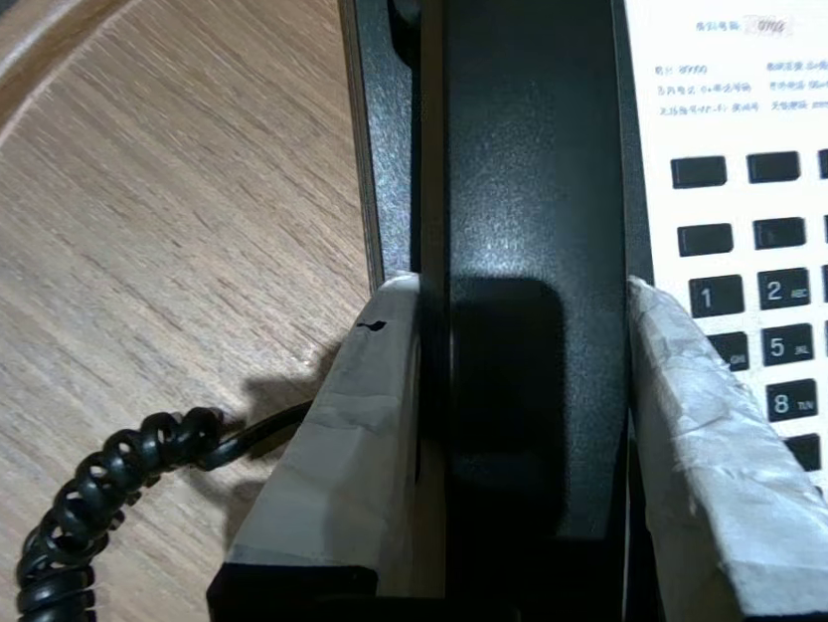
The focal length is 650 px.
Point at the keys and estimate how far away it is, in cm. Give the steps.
Location: (778, 291)
Opposite edges: (759, 291), (808, 286)
Span in the image = √((808 - 759)² + (291 - 286)²) = 49 px
Real span ≈ 1.4 cm
Depth = focal length · real span / span in the image = 650 · 1.4 / 49 = 18.6 cm
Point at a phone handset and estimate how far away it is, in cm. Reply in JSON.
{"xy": [530, 162], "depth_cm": 10.2}
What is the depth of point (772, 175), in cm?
17.5
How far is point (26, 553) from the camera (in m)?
0.168
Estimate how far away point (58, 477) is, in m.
0.180
